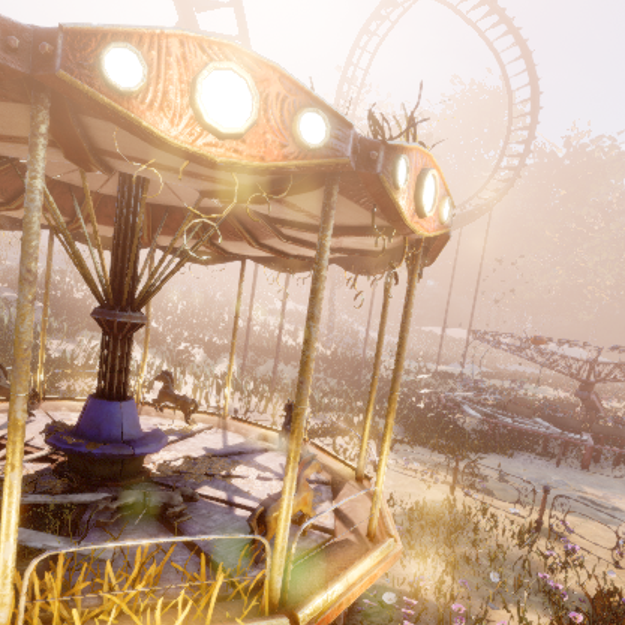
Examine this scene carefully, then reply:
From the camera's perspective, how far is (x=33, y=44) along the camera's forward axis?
8.28 ft

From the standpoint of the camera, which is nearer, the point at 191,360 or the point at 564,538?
the point at 564,538

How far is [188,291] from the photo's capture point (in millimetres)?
46917

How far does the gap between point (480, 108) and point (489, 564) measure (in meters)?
84.7

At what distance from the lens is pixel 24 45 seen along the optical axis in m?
2.51

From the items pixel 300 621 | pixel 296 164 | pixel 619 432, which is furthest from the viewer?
pixel 619 432

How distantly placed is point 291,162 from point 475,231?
3103 inches

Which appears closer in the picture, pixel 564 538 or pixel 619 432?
pixel 564 538

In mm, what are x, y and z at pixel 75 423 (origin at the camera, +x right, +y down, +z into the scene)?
(-3353, 1572, 6352)

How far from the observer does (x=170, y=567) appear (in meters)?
4.07

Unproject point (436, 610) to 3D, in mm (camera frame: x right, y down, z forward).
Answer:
(1841, 4455, 6859)

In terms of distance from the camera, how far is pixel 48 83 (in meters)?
2.55

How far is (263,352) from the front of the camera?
94.3 ft

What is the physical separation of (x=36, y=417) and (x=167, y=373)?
8.06 ft

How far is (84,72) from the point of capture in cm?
254

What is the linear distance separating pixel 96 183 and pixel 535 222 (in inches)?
3042

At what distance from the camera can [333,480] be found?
7.21 metres

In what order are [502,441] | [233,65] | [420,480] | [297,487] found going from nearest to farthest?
[233,65]
[297,487]
[420,480]
[502,441]

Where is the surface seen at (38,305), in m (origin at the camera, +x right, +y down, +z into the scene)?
(-16.02, -0.39, 26.78)

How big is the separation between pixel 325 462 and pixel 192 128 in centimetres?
624

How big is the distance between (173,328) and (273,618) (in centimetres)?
3053

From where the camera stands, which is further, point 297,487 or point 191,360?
point 191,360

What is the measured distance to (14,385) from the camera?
2.64 meters
